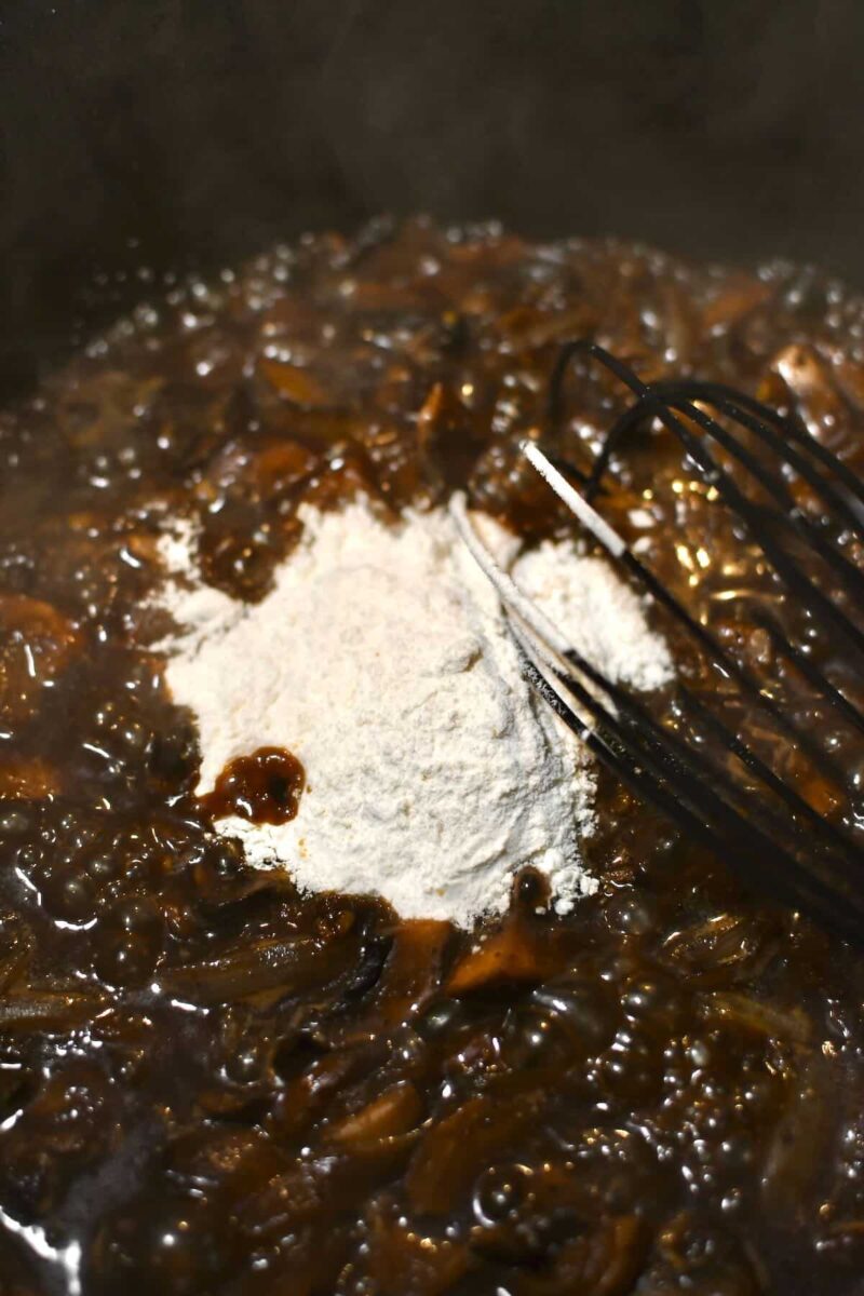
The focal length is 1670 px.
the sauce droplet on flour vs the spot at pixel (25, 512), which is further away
spot at pixel (25, 512)

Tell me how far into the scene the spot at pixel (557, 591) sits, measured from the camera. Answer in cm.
28.1

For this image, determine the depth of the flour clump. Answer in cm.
25.5

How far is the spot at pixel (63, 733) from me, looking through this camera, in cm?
27.8

